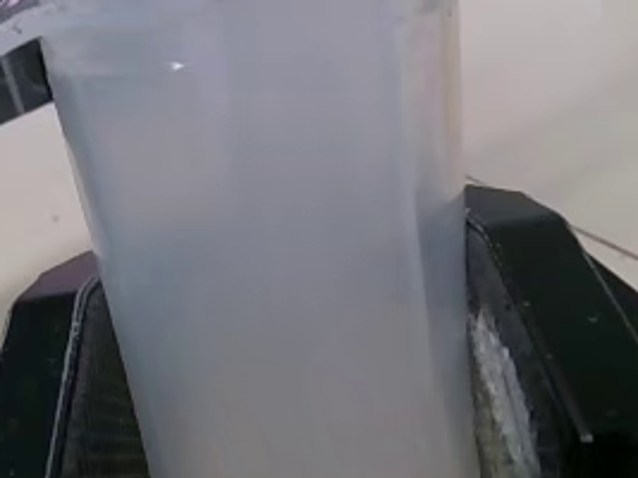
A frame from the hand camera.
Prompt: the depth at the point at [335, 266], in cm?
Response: The range from the camera to the point at [335, 266] is 7.6cm.

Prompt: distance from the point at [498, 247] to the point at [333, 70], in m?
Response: Between the point at [498, 247] and the point at [333, 70], the distance is 0.020m.

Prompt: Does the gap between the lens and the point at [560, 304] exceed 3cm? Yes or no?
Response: yes

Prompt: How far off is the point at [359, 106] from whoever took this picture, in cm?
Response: The point at [359, 106] has a depth from the camera of 7.3cm.

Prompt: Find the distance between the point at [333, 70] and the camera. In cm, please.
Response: Relative to the camera, the point at [333, 70] sits at a depth of 7.2cm.

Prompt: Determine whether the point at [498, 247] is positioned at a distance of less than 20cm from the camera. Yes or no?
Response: yes

